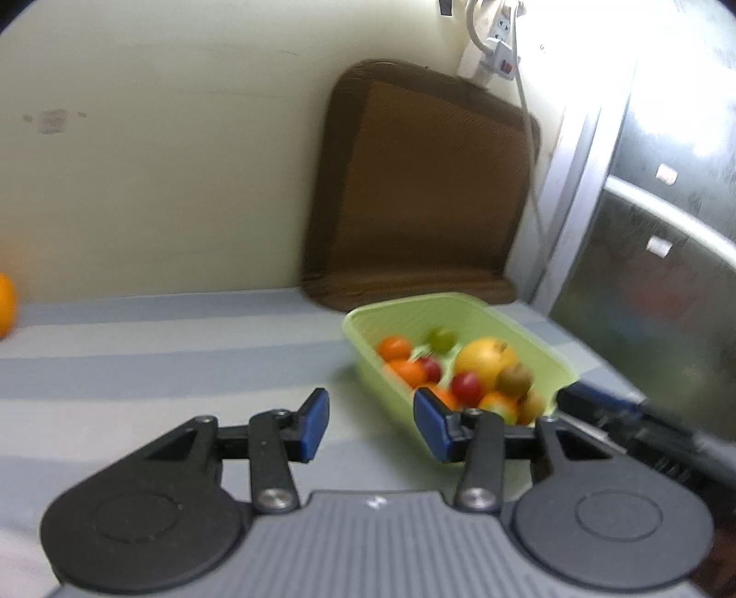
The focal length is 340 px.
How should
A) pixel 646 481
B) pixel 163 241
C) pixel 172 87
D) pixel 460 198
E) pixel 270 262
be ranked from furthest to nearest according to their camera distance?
1. pixel 460 198
2. pixel 270 262
3. pixel 163 241
4. pixel 172 87
5. pixel 646 481

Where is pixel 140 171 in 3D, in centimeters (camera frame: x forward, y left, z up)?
(27.7, 25.0, 15.3)

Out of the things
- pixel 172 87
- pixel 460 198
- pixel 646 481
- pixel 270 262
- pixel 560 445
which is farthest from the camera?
pixel 460 198

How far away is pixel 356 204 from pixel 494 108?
0.242m

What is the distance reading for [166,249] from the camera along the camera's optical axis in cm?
33.8

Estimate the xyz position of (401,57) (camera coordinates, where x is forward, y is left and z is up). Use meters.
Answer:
(0.328, -0.031, 0.312)

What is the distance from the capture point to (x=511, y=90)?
0.412 meters

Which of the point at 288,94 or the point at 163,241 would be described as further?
the point at 163,241

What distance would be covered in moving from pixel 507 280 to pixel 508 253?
5.1 centimetres

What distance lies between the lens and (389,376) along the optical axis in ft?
0.760

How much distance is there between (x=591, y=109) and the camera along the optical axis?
1.426 feet

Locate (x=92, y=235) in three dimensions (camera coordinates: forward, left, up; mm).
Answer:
(280, 319, 90)

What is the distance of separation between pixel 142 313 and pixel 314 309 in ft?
0.667

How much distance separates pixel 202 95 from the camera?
265mm

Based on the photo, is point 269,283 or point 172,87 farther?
point 269,283

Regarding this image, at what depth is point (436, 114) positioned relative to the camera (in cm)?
36.5

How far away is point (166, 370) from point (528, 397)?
0.303 m

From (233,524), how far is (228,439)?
4.4cm

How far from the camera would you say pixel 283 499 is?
6.0 centimetres

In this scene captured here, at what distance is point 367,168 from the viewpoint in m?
0.378

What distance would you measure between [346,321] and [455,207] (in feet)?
0.939

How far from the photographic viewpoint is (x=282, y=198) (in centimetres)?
37.6
